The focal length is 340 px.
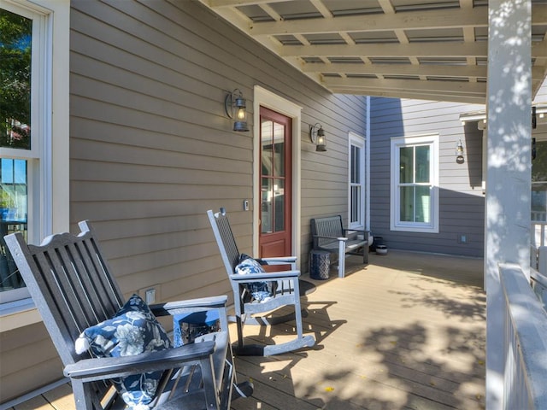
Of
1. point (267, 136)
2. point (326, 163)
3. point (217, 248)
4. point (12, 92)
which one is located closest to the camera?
point (12, 92)

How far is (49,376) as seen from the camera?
2.09 meters

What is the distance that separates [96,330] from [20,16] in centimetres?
189

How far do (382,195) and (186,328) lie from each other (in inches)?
252

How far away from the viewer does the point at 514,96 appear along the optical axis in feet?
5.39

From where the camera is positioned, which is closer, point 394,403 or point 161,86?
point 394,403

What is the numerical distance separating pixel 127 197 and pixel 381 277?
3.82 m

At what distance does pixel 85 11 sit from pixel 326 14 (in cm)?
213

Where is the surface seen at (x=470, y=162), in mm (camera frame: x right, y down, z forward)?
(3813, -819, 6578)

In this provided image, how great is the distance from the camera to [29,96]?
2012 mm

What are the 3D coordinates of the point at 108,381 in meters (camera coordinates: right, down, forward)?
(-0.66, 0.70, 1.36)

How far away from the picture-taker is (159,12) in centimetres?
273

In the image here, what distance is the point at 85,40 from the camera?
7.29 ft

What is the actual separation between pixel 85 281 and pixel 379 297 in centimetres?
329

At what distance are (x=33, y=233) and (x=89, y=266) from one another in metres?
0.70

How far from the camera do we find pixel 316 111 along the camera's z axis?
539 centimetres

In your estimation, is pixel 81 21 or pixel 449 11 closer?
pixel 81 21

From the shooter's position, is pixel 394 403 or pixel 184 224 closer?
pixel 394 403

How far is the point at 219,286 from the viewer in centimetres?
339

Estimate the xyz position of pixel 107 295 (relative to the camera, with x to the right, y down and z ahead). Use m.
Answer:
(-0.81, 0.44, 1.66)

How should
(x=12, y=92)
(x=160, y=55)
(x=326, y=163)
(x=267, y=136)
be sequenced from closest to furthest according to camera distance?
(x=12, y=92) < (x=160, y=55) < (x=267, y=136) < (x=326, y=163)

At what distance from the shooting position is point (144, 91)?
2619mm

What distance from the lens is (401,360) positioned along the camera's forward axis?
247 centimetres
